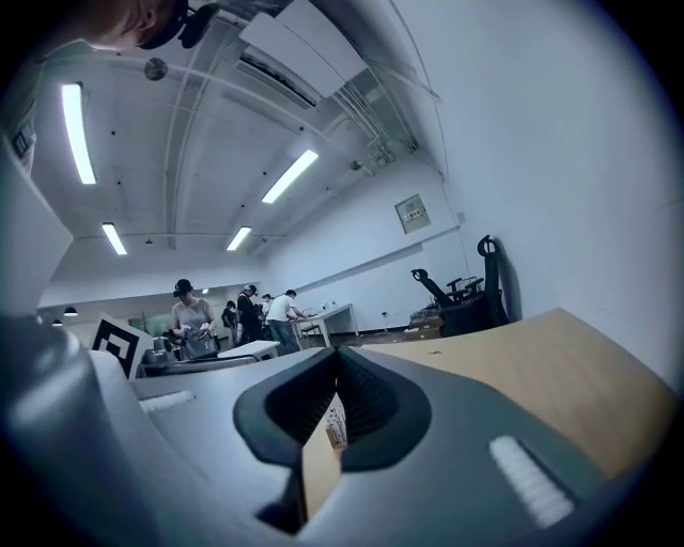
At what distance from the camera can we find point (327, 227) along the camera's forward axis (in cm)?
345.6

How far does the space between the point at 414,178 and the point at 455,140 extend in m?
1.583

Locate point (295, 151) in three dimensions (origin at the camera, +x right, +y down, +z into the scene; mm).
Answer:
(-667, -1835, 2143)

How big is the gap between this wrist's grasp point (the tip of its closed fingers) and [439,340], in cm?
74.1

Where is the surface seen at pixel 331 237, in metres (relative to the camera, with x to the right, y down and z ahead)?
(-0.146, -0.683, 3.427)

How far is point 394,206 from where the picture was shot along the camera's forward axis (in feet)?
8.391

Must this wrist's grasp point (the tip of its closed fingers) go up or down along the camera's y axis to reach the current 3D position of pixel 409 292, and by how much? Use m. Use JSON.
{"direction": "down", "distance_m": 0.338}

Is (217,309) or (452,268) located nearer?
(452,268)

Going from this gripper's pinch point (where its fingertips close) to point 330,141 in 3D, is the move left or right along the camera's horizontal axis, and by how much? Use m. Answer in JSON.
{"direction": "left", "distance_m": 0.092}

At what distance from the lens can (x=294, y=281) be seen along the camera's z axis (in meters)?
4.366

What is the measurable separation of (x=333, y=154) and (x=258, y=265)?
420.3 cm

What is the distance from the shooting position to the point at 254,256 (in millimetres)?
5091

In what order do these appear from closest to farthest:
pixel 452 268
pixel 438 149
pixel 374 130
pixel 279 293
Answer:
pixel 438 149
pixel 374 130
pixel 452 268
pixel 279 293

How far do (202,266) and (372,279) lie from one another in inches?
180.36

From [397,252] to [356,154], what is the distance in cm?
184.4

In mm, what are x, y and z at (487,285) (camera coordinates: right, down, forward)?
(1235, 135, 1060)

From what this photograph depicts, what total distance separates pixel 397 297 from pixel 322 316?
4.490 feet

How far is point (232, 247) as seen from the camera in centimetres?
351.5

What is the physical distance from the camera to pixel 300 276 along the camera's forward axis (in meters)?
4.169

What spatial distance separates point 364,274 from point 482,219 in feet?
7.263

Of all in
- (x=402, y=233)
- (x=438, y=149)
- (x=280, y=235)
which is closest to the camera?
(x=438, y=149)

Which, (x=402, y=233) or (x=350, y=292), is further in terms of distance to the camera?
(x=350, y=292)

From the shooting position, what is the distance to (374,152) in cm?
225.0

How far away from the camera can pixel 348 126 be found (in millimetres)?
1860

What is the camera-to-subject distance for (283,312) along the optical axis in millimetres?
2768

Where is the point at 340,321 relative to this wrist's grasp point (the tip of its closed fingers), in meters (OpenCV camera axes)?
(0.046, 1.118, 3.473)
